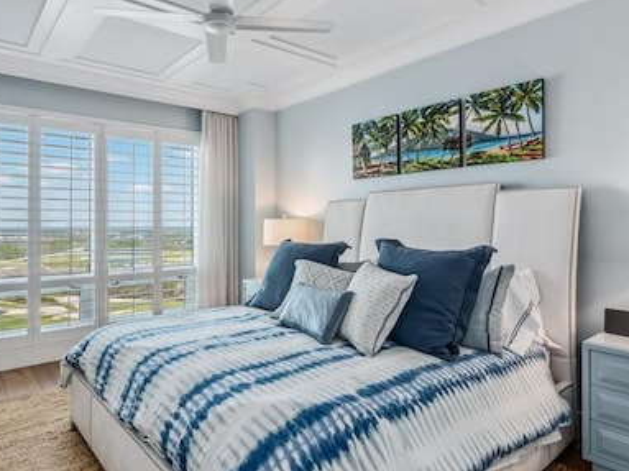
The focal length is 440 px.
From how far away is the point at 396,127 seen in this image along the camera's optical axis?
3.55 metres

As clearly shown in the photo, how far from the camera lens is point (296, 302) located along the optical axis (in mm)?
2512

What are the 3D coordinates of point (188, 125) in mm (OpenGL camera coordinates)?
(-1366, 1183, -4668)

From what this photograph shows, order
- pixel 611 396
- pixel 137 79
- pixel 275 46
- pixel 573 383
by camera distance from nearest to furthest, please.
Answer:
pixel 611 396 → pixel 573 383 → pixel 275 46 → pixel 137 79

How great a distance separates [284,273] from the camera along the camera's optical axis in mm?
3029

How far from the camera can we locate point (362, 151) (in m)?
3.84

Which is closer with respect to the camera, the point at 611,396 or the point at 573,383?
the point at 611,396

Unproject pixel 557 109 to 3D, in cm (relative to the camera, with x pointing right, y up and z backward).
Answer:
(144, 76, -273)

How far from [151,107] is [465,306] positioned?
3.63 metres

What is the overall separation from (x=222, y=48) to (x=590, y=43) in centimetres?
209

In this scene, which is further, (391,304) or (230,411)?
(391,304)

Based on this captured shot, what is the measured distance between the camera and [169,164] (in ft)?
15.0

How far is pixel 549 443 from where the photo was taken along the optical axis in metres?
2.27

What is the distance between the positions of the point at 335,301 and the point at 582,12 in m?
2.17

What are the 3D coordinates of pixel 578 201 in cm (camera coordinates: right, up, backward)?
(145, 19, -253)

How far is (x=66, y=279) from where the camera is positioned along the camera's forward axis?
13.0 feet

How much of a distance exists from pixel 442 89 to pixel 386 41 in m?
0.56

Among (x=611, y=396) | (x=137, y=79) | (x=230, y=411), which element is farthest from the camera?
(x=137, y=79)

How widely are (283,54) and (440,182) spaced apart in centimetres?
162

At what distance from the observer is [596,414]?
2.21 metres

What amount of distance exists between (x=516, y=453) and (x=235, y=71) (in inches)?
138

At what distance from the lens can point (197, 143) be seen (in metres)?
4.73

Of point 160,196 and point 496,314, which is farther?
point 160,196
